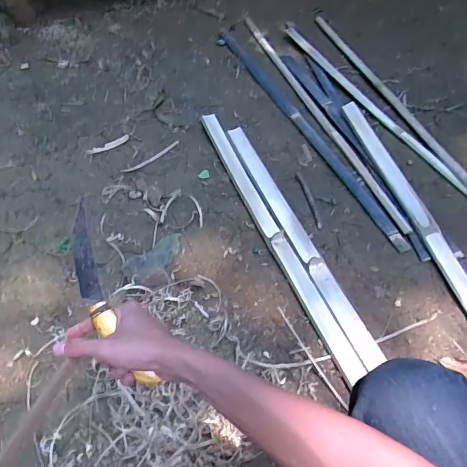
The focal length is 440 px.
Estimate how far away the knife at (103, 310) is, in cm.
48.6
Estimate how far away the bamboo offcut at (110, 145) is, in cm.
110.6
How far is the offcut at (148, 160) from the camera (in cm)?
108.7
